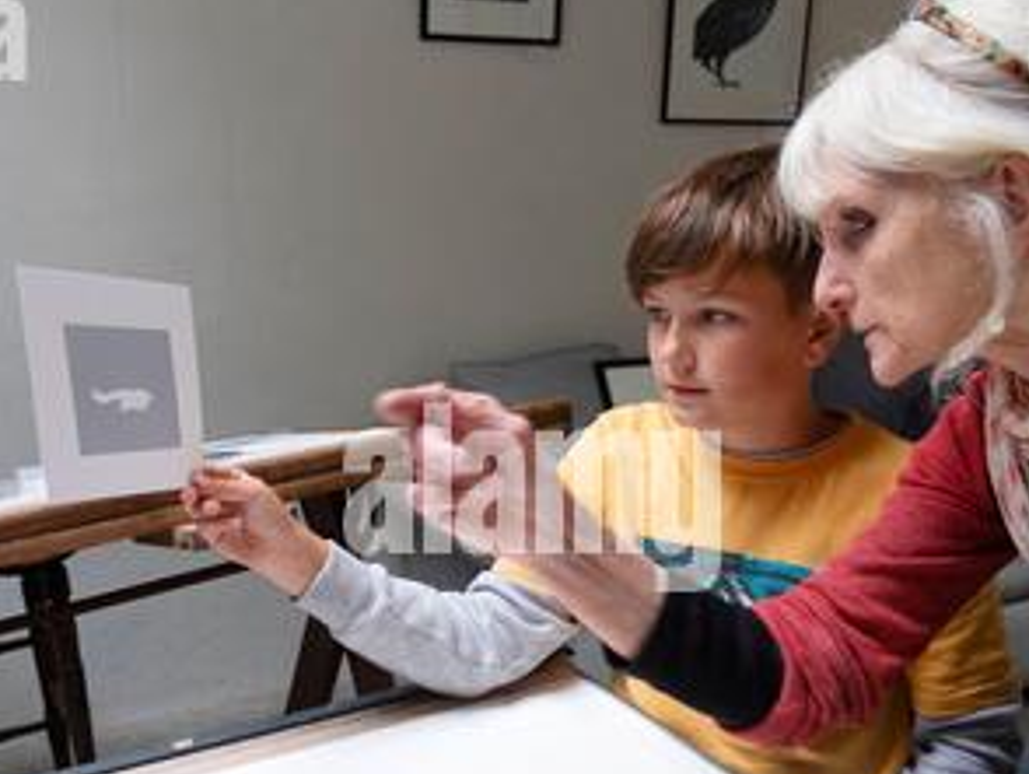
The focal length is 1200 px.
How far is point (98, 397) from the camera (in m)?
1.008
